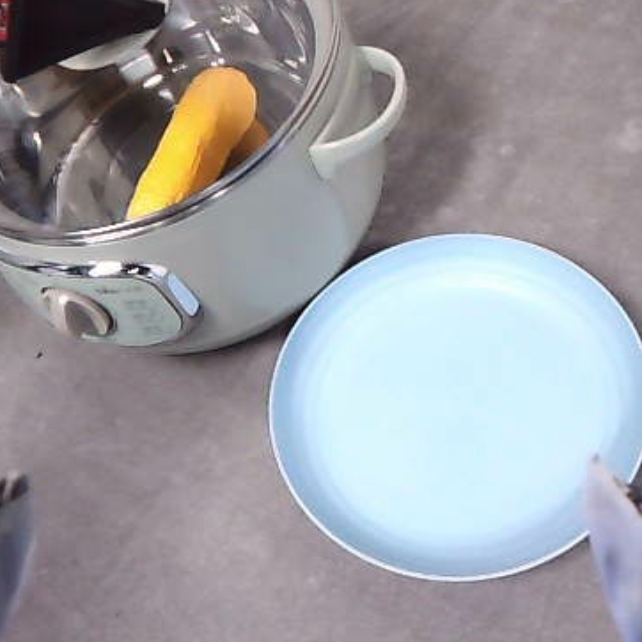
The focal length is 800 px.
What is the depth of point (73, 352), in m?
0.53
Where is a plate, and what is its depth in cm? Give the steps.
Location: (454, 380)
Endpoints: (461, 234), (461, 579)
Apparent span = 579 - 234 = 345 px
Actual span: about 19.5 cm
Distance from the camera = focal length * actual span / apparent span = 800 * 19.5 / 345 = 45.2 cm
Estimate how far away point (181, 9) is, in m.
0.50
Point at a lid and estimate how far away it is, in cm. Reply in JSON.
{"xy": [41, 156], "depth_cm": 50.0}
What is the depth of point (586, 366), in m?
0.43
